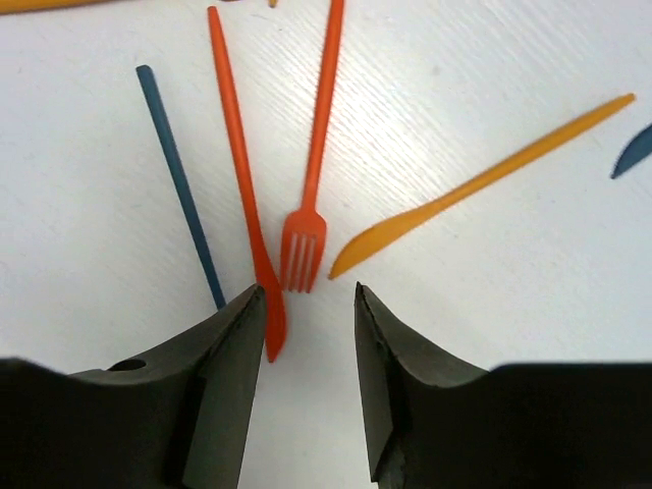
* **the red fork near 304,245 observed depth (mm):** 211
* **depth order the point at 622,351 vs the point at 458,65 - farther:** point at 622,351
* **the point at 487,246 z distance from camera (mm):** 226
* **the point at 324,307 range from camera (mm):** 227
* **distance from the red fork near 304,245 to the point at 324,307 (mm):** 40
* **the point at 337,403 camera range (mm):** 239
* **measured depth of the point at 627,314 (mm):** 239
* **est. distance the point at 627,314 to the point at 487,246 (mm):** 100
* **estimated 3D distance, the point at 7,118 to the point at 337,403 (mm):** 235
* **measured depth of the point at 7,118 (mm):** 200
